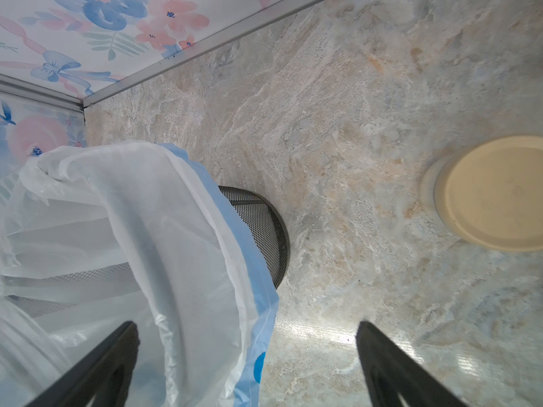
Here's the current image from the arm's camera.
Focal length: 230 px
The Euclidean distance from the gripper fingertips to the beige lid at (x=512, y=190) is 8.6 inches.
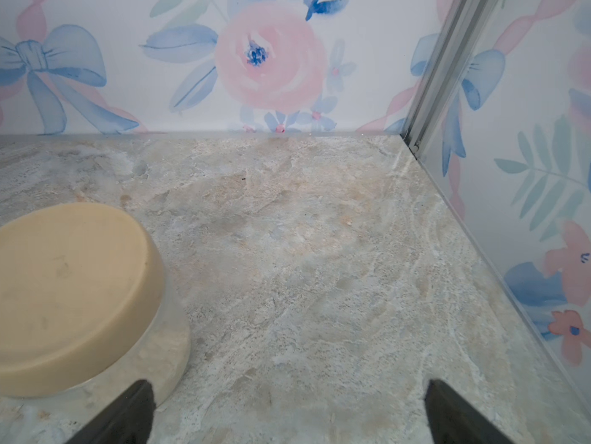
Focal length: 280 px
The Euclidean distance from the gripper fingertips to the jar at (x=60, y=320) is 3.8 inches.
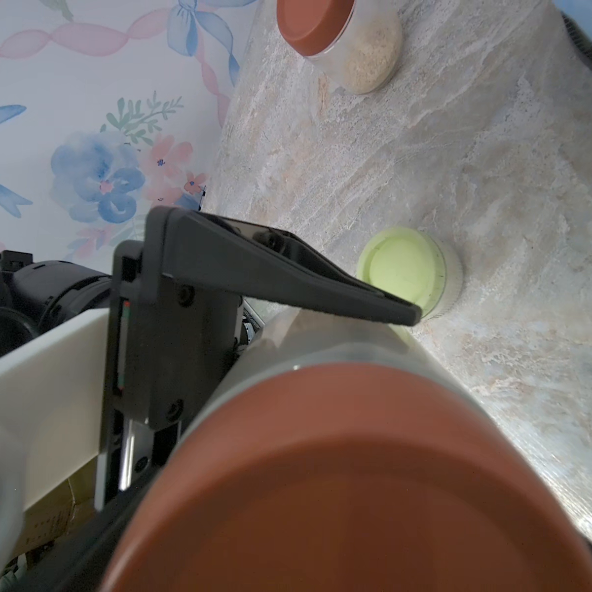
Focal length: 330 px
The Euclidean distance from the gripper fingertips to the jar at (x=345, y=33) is 14.0 inches.
